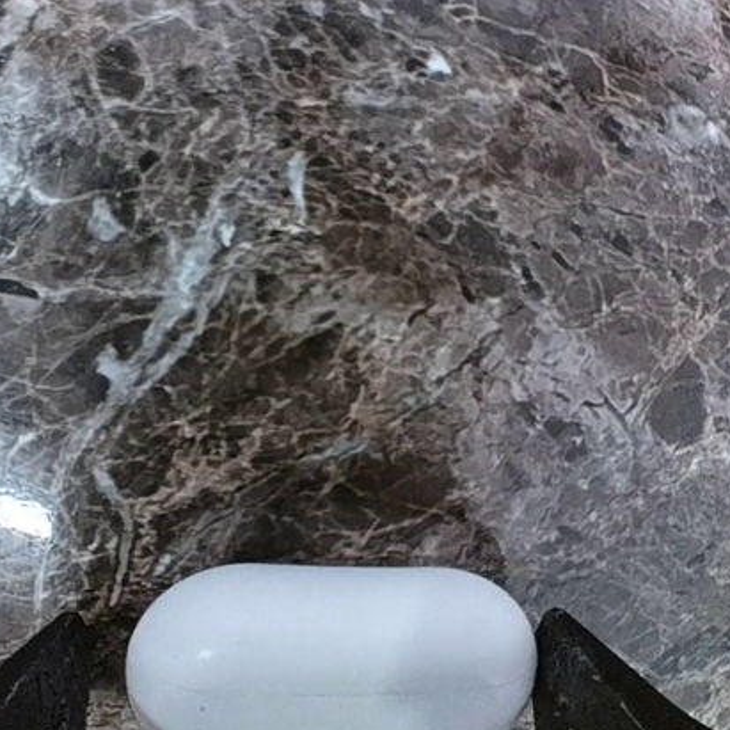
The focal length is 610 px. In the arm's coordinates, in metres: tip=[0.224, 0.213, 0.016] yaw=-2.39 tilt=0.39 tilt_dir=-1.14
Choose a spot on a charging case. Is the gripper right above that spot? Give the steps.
Charging case: pixel (260, 663)
Going straight down, the gripper lands at: (310, 649)
Error right in the picture ~ -0.009 m
Error up in the picture ~ 0.009 m (measured parallel to the ground, though from here the point appears below the landing spot)
Picture right, in the arm's axes = (cos(yaw), sin(yaw)) = (cos(-2.39), sin(-2.39)) = (-0.731, -0.683)
Picture up, in the arm's axes = (-sin(yaw), cos(yaw)) = (0.683, -0.731)
Move = error right * picture right + error up * picture up = -0.009 * (-0.731, -0.683) + 0.009 * (0.683, -0.731) = (0.013, 0.000) m
Target = tip + move = (0.224, 0.213) + (0.013, 0.000) = (0.237, 0.213) m
Distance to move = sqrt(0.013**2 + 0.000**2) = 0.013 m
Lined up (within 0.02 m)? 0.013 < 0.02, so yes
